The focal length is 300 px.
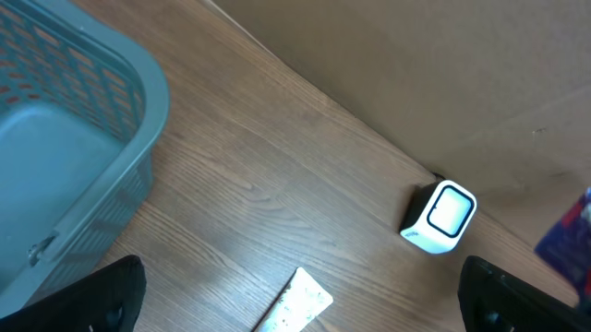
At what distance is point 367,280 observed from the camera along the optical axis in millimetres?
551

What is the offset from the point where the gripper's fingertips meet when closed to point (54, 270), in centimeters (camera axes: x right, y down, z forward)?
(-17.7, 4.2, 12.1)

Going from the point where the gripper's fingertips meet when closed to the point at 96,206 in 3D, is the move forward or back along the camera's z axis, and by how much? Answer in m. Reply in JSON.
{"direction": "forward", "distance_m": 0.127}

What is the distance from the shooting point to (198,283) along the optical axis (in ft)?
1.54

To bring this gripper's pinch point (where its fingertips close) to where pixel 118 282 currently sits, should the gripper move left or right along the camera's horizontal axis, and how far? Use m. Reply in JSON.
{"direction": "left", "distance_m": 0.049}

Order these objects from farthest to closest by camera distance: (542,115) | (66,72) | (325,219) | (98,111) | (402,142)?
(402,142) > (325,219) > (542,115) > (98,111) > (66,72)

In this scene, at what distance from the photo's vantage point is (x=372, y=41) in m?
0.49

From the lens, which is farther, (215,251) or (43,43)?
(215,251)

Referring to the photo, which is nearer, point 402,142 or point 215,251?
point 215,251

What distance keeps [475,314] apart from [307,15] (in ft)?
1.78

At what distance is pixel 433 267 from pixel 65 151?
0.69 meters

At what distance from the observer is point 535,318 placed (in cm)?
6.1

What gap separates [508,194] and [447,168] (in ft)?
0.40

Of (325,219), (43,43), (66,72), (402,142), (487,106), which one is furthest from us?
(402,142)

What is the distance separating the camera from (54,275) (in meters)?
0.27

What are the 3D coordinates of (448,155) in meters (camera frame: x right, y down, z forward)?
(0.302, -0.023, 0.599)

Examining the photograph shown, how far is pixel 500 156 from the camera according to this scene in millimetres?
532

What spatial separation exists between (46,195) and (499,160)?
0.75 m

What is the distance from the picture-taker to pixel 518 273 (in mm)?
652

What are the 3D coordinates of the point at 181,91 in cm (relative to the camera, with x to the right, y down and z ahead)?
(-21.6, -13.9, 55.4)

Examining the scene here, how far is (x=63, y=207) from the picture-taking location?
1.461 feet

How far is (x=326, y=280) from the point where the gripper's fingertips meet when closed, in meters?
0.47

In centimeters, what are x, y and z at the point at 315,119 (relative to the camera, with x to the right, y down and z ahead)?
(3.6, -9.7, 61.7)

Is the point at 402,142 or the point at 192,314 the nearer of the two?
the point at 192,314

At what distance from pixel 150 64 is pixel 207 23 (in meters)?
0.42

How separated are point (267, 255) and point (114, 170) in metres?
0.33

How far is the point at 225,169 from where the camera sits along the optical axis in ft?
1.76
